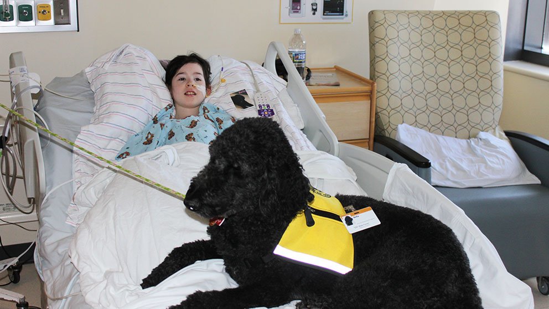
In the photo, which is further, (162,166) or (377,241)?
(162,166)

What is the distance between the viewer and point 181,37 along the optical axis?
289cm

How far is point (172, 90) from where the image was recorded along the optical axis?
2.37 metres

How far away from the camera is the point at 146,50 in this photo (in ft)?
8.36

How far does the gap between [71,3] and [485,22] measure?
2.38 metres

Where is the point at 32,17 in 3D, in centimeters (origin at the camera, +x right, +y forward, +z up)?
(-125, 254, 71)

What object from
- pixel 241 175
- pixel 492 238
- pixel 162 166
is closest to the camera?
pixel 241 175

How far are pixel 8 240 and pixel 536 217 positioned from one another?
2768 millimetres

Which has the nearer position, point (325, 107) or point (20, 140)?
point (20, 140)

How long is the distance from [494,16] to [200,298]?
103 inches

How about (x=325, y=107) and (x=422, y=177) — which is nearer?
(x=422, y=177)

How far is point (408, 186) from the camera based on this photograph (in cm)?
177

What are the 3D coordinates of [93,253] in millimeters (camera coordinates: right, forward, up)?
(-541, 1470, -295)

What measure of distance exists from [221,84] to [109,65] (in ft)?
1.81

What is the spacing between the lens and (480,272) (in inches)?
58.2

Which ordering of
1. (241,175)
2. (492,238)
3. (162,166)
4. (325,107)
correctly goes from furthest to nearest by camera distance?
(325,107), (492,238), (162,166), (241,175)

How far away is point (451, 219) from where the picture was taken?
156 cm

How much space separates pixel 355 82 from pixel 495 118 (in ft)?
2.91

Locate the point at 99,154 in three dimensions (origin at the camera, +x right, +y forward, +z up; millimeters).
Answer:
(-739, 2076, -1)

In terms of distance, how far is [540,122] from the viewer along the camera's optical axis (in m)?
3.11

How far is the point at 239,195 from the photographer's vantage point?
1.22m

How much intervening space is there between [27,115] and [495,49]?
101 inches

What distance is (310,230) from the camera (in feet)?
4.31
